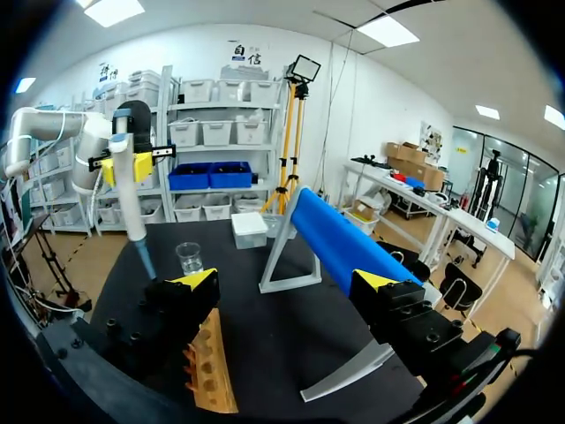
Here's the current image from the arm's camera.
Question: Give the depth of the surface at (418, 109) relative to the camera. I need it in m. A rough figure will do. Tell me briefly.
Answer: The surface at (418, 109) has a depth from the camera of 2.8 m.

Question: please estimate depth for the surface at (257, 193)
I need it in m. A rough figure will do. Tell me briefly.
Answer: The surface at (257, 193) has a depth from the camera of 2.4 m.

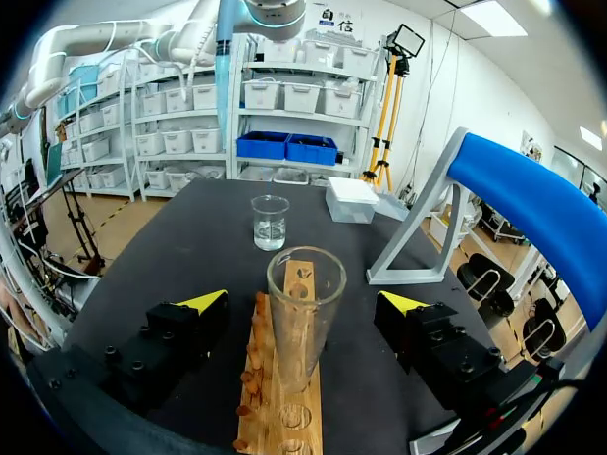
Question: Give the depth of the surface at (302, 64) relative to the camera. I need it in m. A rough figure will do. Tell me briefly.
Answer: The surface at (302, 64) has a depth from the camera of 1.2 m.

Question: please estimate depth for the surface at (438, 225)
I need it in m. A rough figure will do. Tell me briefly.
Answer: The surface at (438, 225) has a depth from the camera of 1.8 m.

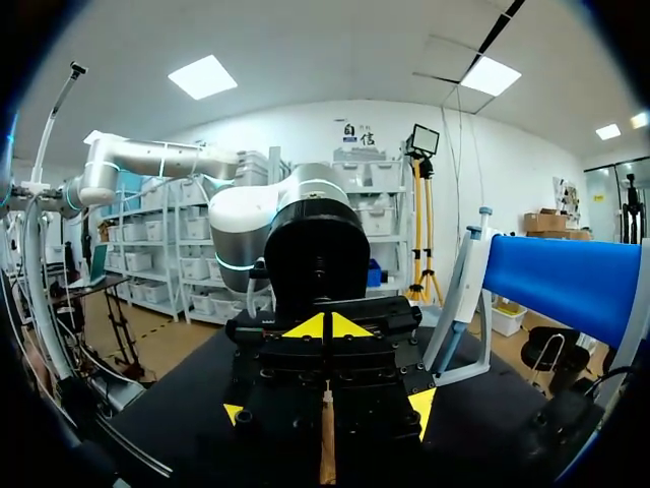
Question: Give the depth of the pipette at (465, 298) relative to the camera. I need it in m. A rough figure will do. Tell me briefly.
Answer: The pipette at (465, 298) has a depth from the camera of 0.2 m.

Question: please estimate depth for the surface at (381, 229)
I need it in m. A rough figure will do. Tell me briefly.
Answer: The surface at (381, 229) has a depth from the camera of 1.7 m.

